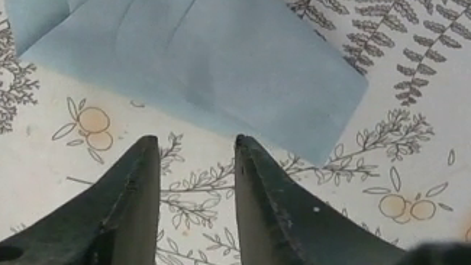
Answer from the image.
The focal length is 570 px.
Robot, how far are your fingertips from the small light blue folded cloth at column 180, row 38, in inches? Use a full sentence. The distance from the fingertips to the small light blue folded cloth at column 180, row 38 is 1.6 in.
